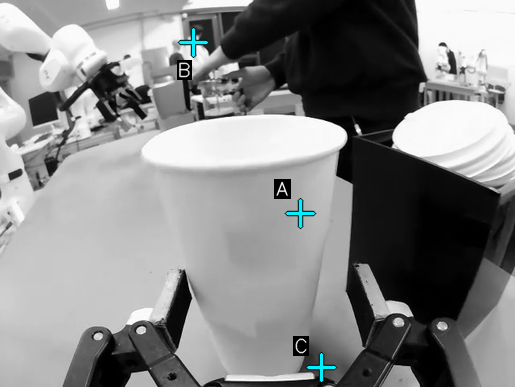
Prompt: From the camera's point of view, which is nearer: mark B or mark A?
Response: Mark A

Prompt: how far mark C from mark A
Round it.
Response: 15 centimeters

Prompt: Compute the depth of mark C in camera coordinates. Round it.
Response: 19 centimeters

